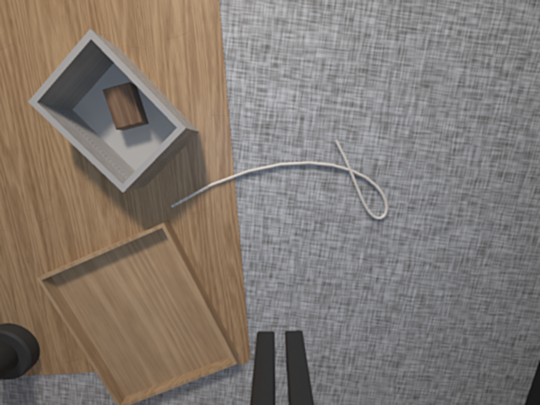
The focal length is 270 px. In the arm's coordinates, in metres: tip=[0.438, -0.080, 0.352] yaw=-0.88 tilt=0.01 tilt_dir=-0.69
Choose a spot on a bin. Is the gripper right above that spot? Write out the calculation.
Bin: pixel (93, 121)
Where the gripper would land: (273, 200)
Offset right in the image ≈ -0.249 m
Offset up in the image ≈ 0.120 m
Image right, in the arm's axes = (cos(yaw), sin(yaw)) = (cos(-0.88), sin(-0.88)) = (0.637, -0.771)
Image up, in the arm's axes = (-sin(yaw), cos(yaw)) = (0.771, 0.637)
Move = offset right × image right + offset up × image up = -0.249 × (0.637, -0.771) + 0.120 × (0.771, 0.637) = (-0.066, 0.268) m
Goal = tip + move = (0.438, -0.080) + (-0.066, 0.268) = (0.372, 0.188) m
Distance to move = √((-0.066)² + 0.268²) = 0.276 m
Lined up (within 0.02 m)? 0.276 ≥ 0.02, so no
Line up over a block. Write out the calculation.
Block: pixel (126, 106)
Where the gripper would land: (273, 200)
Offset right in the image ≈ -0.190 m
Offset up in the image ≈ 0.135 m
Image right, in the arm's axes = (cos(yaw), sin(yaw)) = (cos(-0.88), sin(-0.88)) = (0.637, -0.771)
Image up, in the arm's axes = (-sin(yaw), cos(yaw)) = (0.771, 0.637)
Move = offset right × image right + offset up × image up = -0.190 × (0.637, -0.771) + 0.135 × (0.771, 0.637) = (-0.017, 0.232) m
Goal = tip + move = (0.438, -0.080) + (-0.017, 0.232) = (0.421, 0.152) m
Distance to move = √((-0.017)² + 0.232²) = 0.233 m
Lined up before moving (within 0.02 m)? 0.233 ≥ 0.02, so no
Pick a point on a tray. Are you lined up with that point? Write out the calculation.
Tray: pixel (141, 315)
Where the gripper would land: (273, 200)
Offset right in the image ≈ -0.217 m
Offset up in the image ≈ -0.180 m
Image right, in the arm's axes = (cos(yaw), sin(yaw)) = (cos(-0.88), sin(-0.88)) = (0.637, -0.771)
Image up, in the arm's axes = (-sin(yaw), cos(yaw)) = (0.771, 0.637)
Move = offset right × image right + offset up × image up = -0.217 × (0.637, -0.771) + (-0.180) × (0.771, 0.637) = (-0.277, 0.053) m
Goal = tip + move = (0.438, -0.080) + (-0.277, 0.053) = (0.161, -0.027) m
Distance to move = √((-0.277)² + 0.053²) = 0.282 m
Lined up (within 0.02 m)? 0.282 ≥ 0.02, so no
